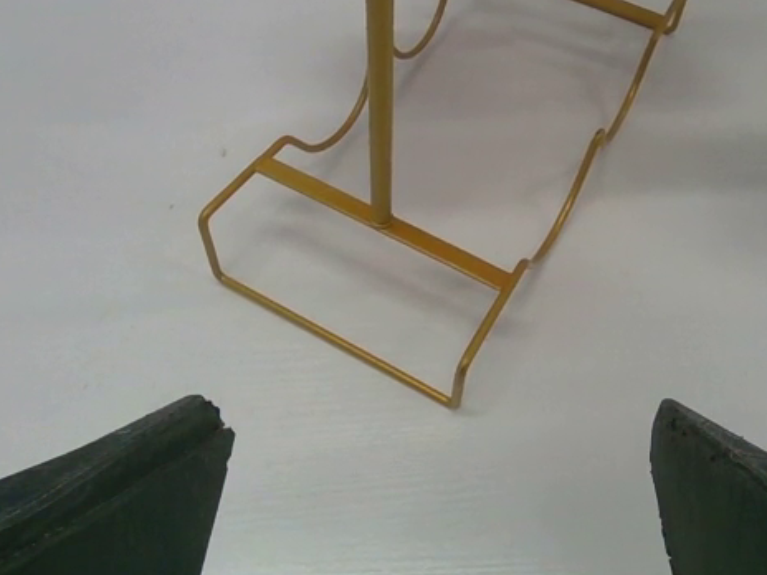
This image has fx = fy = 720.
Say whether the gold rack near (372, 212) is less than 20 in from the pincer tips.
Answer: Yes.
